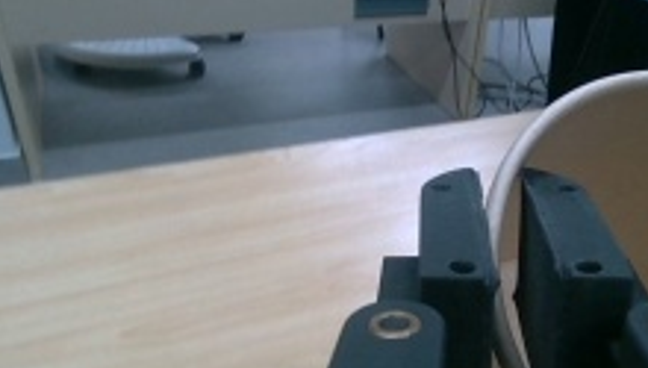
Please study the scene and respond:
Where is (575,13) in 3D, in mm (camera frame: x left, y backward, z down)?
(-626, -1515, -427)

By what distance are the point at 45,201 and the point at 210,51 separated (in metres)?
1.865

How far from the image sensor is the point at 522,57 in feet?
6.719

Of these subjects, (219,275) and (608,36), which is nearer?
(219,275)

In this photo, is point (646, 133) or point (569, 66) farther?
point (569, 66)

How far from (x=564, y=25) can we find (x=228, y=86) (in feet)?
3.402

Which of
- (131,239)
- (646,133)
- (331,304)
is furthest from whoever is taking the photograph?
(131,239)

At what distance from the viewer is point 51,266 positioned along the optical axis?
1.451 feet

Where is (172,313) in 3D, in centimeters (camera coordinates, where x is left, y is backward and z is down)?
(8.9, -40.6, 7.8)

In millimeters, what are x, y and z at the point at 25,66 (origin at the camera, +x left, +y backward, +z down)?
(699, -1663, -281)

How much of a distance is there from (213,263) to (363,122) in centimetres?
147.7

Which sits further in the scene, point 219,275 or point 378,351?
point 219,275

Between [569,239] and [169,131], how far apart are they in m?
1.786

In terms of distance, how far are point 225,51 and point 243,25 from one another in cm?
73.3

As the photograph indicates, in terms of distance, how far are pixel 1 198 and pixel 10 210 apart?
0.058ft

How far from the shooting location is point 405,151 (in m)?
0.581

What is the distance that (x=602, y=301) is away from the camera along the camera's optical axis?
72mm

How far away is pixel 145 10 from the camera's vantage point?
1.505m

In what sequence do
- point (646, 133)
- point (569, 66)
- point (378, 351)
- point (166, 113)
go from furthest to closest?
1. point (166, 113)
2. point (569, 66)
3. point (646, 133)
4. point (378, 351)

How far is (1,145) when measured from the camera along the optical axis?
1.540 m

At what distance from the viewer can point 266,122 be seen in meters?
1.870

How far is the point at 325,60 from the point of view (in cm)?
228.1

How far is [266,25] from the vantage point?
1.606 m
